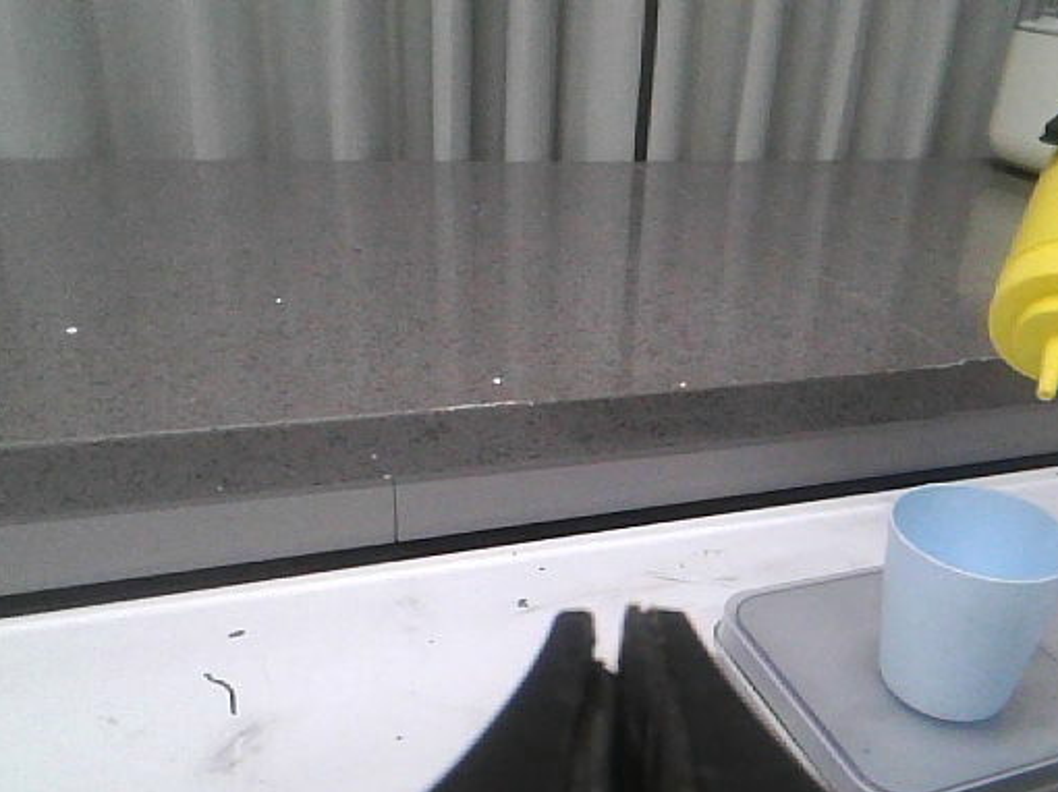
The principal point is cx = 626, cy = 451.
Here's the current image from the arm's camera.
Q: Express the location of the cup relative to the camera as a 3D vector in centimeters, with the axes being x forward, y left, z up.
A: (41.1, -13.4, -7.5)
